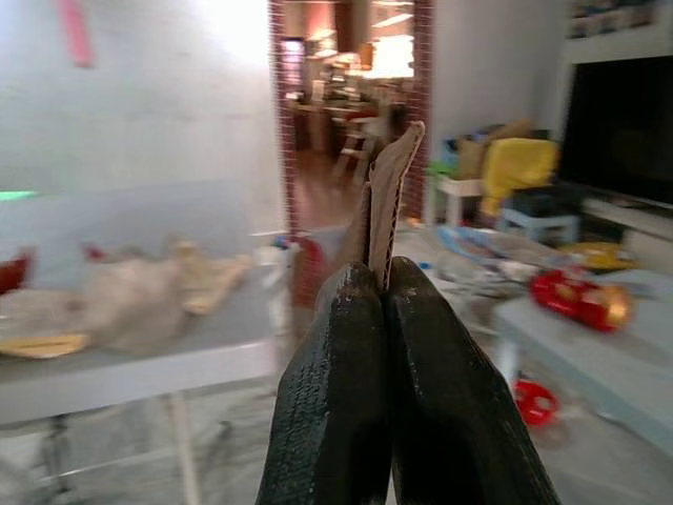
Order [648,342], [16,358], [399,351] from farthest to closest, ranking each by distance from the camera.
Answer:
1. [648,342]
2. [16,358]
3. [399,351]

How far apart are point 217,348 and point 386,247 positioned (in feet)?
1.133

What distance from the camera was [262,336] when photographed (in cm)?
41.7

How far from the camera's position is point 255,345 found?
406mm

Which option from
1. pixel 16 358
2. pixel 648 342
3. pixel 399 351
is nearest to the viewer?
pixel 399 351

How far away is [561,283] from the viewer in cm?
91.4

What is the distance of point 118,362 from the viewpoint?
383mm

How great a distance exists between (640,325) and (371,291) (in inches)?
40.18

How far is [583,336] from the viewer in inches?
33.56

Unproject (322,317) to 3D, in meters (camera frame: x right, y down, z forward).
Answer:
(-0.002, 0.011, 0.071)

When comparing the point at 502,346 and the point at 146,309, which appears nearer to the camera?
the point at 146,309

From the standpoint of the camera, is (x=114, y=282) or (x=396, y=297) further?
(x=114, y=282)

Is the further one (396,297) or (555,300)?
(555,300)

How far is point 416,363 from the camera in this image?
62mm

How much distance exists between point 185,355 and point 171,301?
0.064 meters

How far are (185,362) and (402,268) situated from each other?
354mm

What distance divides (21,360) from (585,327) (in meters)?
0.940

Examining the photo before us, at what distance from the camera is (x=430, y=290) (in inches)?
3.06

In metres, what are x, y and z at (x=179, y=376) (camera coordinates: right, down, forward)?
(-0.144, 0.116, 0.390)

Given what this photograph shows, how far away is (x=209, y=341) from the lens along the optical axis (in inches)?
16.16

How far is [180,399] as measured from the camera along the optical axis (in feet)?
2.706

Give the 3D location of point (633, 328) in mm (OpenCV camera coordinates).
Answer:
(607, 160, 865)
